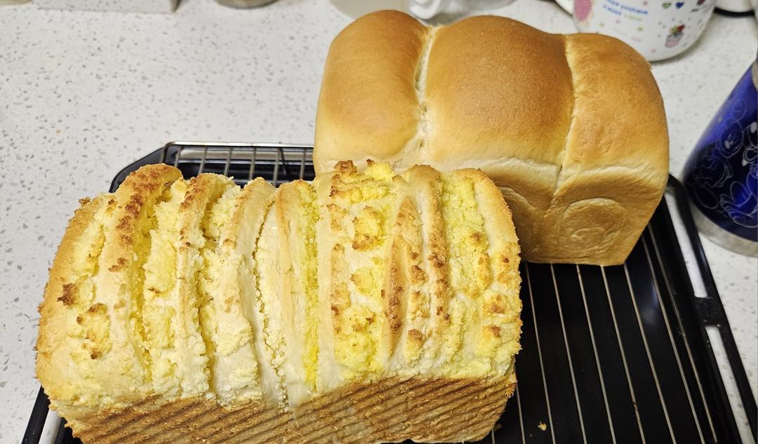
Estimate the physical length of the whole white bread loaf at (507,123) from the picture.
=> 7.3 in
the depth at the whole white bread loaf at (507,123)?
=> 17.1 in
